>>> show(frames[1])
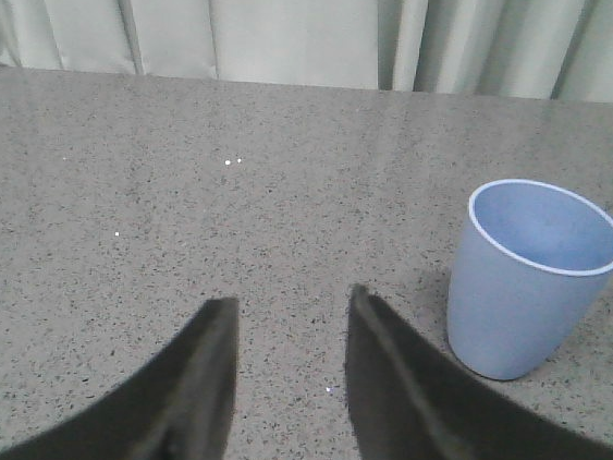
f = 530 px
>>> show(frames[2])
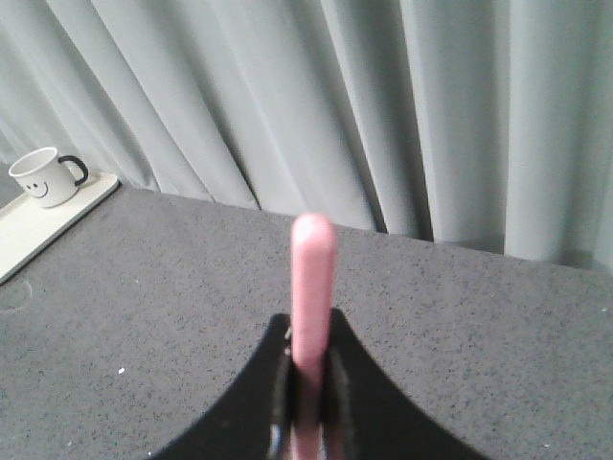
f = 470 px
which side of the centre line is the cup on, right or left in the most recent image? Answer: left
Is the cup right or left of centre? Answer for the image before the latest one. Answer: right
